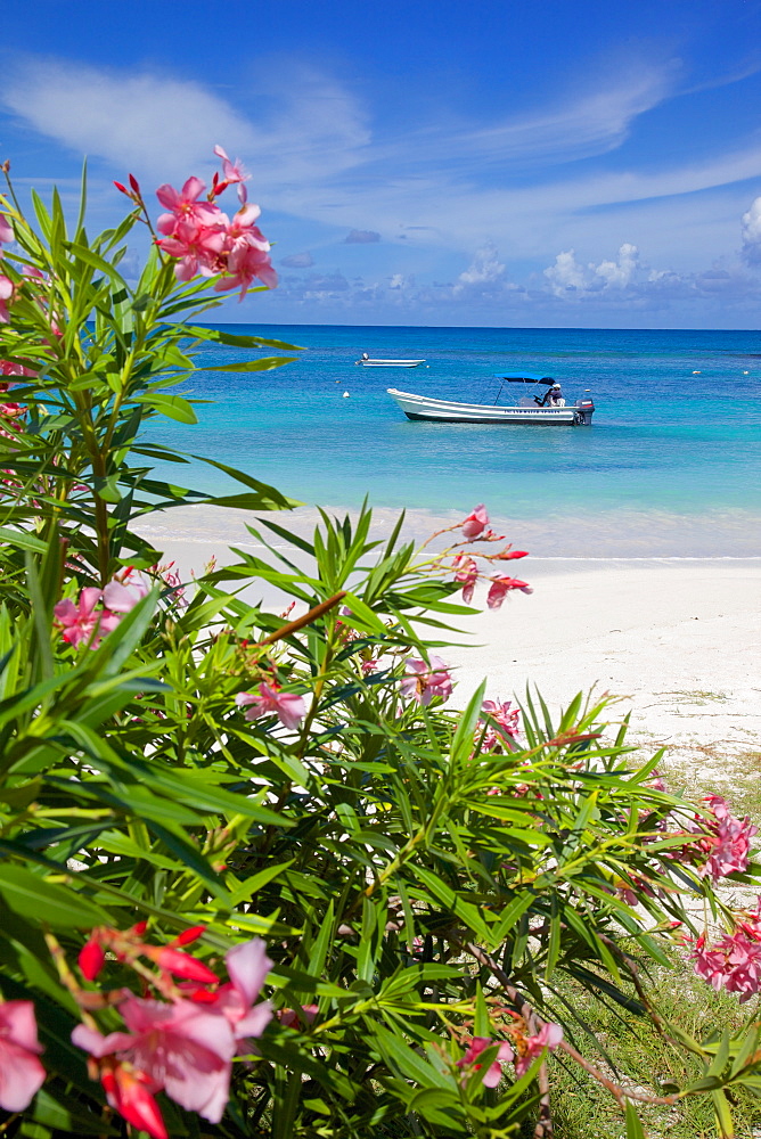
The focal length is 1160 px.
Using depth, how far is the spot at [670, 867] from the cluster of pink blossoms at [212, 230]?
~57.7 centimetres.

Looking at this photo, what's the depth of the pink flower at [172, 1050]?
~48.2 centimetres.

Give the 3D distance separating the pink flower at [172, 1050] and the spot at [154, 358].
~49.8 centimetres.

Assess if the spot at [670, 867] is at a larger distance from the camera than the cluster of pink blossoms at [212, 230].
Yes.

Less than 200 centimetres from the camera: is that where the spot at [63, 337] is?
Yes.

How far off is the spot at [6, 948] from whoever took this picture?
~50.5 centimetres.

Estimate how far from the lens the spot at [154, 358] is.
~82.9 centimetres.

